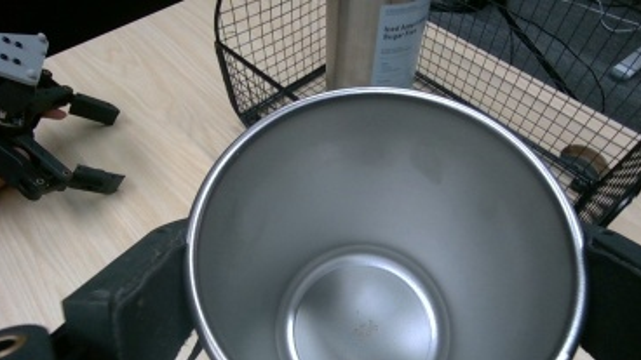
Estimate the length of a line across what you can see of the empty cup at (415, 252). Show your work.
Physical size ≈ 8.4 cm
Edge pixels: (188, 252), (580, 252)
Size in the image = 580 − 188 = 392 px
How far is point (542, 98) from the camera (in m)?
0.45
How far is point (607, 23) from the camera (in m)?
1.64
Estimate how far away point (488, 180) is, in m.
0.10
